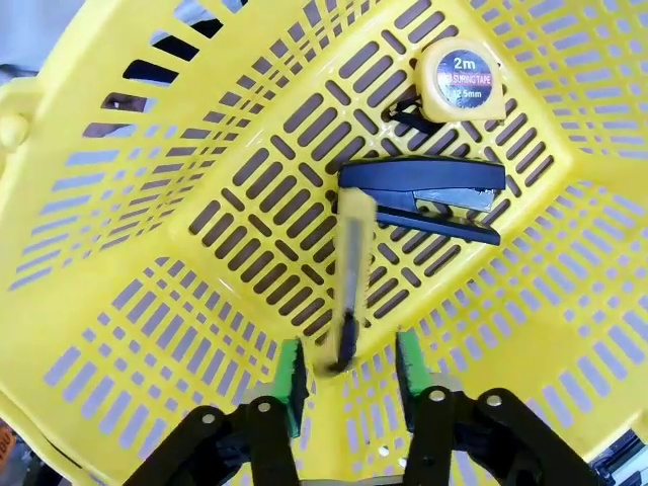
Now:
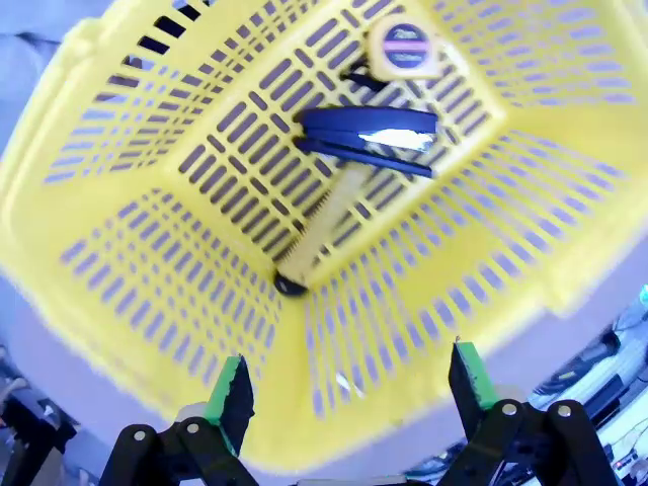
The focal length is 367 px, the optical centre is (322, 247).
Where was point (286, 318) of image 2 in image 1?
[321, 404]
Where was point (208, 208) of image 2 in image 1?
[226, 276]
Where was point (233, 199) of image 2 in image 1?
[256, 266]
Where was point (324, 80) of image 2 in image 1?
[364, 121]
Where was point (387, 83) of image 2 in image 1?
[441, 125]
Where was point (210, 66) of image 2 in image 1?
[220, 113]
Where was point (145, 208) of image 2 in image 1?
[149, 286]
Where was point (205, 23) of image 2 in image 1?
[207, 61]
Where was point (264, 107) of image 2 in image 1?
[291, 155]
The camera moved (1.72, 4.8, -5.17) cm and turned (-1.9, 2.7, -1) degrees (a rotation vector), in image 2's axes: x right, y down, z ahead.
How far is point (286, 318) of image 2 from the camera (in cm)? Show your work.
Same point in image 1: (321, 404)
Lens distortion: too large to triangulate
Estimated depth ≈ 33.3 cm
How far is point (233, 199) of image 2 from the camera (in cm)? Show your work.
Same point in image 1: (256, 266)
Lens distortion: small
Corrected for the turn = (256, 266) rotated by (1.9, -2.7, 1) degrees = (238, 253)
Disparity in y = 253 − 199 = 54 px
Pixels from centre = 253 − 247 = 6 px
Depth = (focal length × move down − pixels from centre × move ahead) ÷ disparity = (367 × 4.8 − 6 × (-5.17)) ÷ 54 = (1761.6 − (-31.02)) ÷ 54 = 1792.62 ÷ 54 = 33.2 cm
